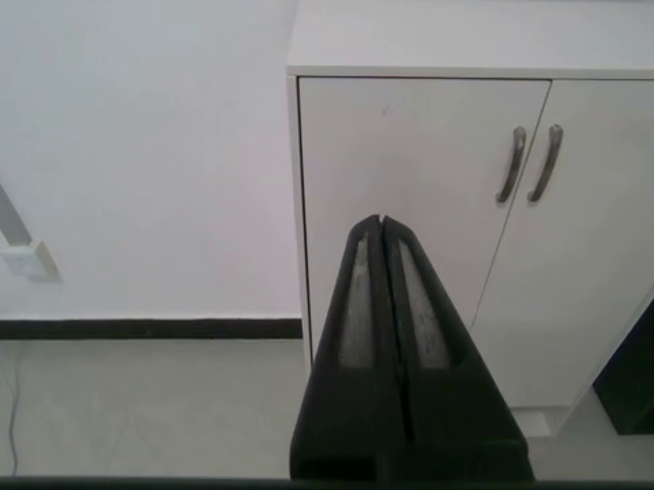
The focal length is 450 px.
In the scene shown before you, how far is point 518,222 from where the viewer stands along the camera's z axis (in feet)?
1.733

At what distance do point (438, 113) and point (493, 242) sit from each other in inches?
7.82

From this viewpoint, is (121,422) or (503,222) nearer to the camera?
(503,222)

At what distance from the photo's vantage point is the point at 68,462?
35.46 inches

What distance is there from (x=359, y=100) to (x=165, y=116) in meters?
0.432

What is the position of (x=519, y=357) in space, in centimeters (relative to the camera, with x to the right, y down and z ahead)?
(31.6, 18.4, 71.9)

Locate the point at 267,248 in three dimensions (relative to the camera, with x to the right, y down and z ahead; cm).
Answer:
(-12.1, 0.7, 91.8)

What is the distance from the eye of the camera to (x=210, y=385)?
3.314ft

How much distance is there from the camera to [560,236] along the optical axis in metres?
0.545

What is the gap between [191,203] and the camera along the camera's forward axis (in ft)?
2.763

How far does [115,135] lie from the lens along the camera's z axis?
755 millimetres

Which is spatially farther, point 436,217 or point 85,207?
point 85,207

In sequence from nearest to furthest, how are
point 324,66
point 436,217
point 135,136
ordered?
point 324,66 < point 436,217 < point 135,136

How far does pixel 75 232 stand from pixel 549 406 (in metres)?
0.975

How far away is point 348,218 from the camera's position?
0.513 m

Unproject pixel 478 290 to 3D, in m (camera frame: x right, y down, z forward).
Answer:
(0.209, 0.063, 0.608)

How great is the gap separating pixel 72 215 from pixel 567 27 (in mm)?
859

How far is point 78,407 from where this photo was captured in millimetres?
981

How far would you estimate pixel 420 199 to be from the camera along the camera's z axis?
0.501 m

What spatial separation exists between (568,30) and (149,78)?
1.896 feet

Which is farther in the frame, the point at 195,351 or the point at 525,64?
the point at 195,351

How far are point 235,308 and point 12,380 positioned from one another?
52.3 cm

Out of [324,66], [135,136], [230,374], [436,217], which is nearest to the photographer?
[324,66]
